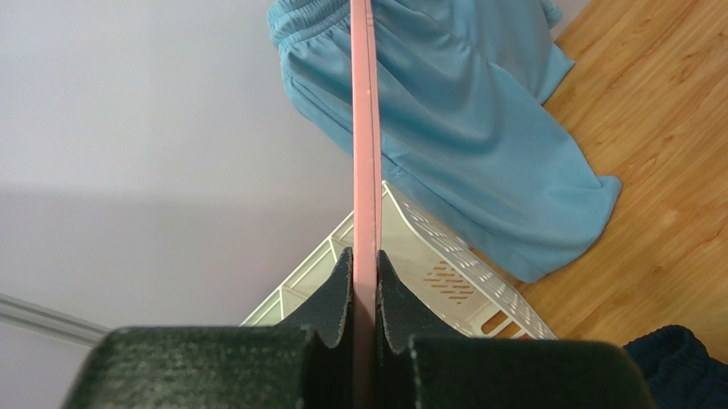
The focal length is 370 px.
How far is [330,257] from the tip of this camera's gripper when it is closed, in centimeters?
25.1

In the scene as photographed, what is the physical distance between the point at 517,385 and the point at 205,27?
66.7 cm

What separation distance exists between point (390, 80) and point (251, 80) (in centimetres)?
32.1

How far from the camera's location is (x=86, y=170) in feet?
2.003

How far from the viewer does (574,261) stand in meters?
0.472

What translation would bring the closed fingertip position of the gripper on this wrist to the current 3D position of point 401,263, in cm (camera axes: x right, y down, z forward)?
(3.9, 4.6, 28.1)

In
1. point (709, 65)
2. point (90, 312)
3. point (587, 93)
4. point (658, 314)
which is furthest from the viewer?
point (90, 312)

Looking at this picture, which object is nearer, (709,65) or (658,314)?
(658,314)

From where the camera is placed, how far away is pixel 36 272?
665 millimetres

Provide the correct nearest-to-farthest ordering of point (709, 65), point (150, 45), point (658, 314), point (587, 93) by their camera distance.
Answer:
point (658, 314), point (709, 65), point (150, 45), point (587, 93)

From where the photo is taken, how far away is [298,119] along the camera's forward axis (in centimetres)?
67.0

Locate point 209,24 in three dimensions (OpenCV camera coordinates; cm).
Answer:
(-24.7, -28.4, 56.6)

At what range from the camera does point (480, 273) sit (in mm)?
373

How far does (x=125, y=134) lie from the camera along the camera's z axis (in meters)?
0.603

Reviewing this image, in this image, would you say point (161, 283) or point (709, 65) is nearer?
point (709, 65)

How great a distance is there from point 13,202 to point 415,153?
670mm

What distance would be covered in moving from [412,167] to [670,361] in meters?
0.273

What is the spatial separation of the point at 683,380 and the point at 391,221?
0.273m

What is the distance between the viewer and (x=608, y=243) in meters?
0.455

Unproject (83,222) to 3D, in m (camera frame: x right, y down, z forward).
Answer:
(-0.507, 0.025, 0.647)

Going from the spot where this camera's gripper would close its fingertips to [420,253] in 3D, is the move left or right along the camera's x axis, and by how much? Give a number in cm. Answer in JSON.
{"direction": "right", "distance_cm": 6.0}

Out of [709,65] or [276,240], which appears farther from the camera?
[276,240]

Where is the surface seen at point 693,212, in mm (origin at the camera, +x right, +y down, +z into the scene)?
(363, 5, 408)

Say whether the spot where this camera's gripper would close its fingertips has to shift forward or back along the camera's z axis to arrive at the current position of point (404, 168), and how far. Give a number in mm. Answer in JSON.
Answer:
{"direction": "forward", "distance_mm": 245}

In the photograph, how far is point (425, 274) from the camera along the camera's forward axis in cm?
44.9

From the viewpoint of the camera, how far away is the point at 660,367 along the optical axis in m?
0.285

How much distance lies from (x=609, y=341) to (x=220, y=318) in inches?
29.03
